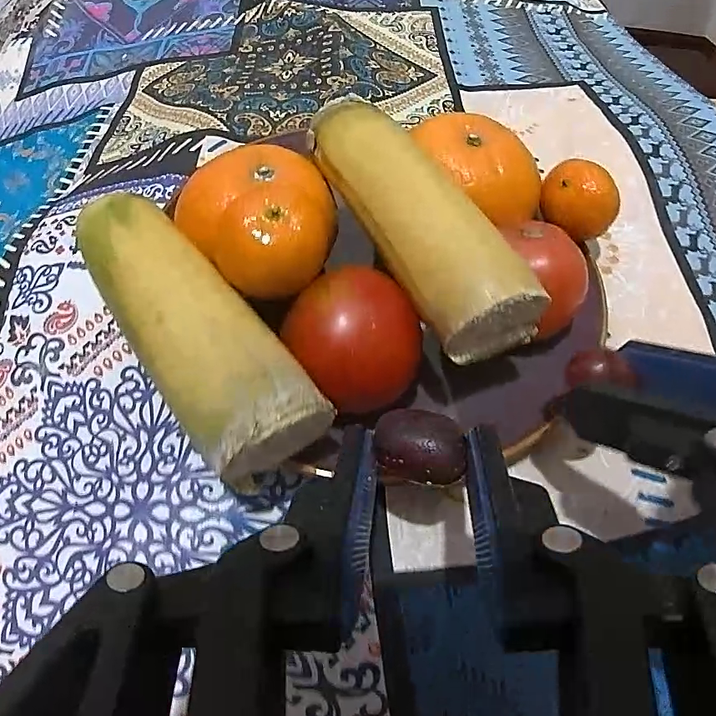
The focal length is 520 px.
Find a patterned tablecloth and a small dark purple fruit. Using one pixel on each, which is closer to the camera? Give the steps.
Patterned tablecloth: pixel (31, 441), depth ≈ 14.9 cm
Small dark purple fruit: pixel (421, 443), depth ≈ 12.1 cm
Depths: 12.1 < 14.9
Answer: small dark purple fruit
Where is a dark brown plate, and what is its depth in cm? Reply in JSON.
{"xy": [506, 395], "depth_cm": 18.6}
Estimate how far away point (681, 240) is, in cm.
25.4
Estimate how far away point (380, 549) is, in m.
0.15
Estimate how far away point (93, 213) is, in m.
0.15
